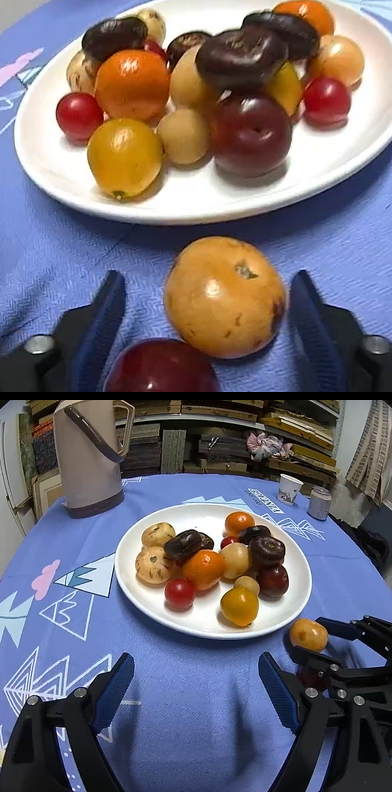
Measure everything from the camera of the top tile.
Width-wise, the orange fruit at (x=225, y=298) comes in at 41 millimetres.
